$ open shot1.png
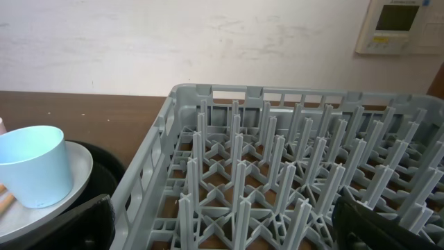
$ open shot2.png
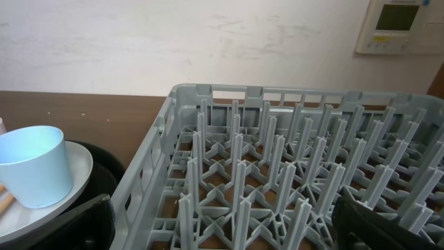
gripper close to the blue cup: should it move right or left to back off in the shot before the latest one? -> right
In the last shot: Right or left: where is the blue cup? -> left
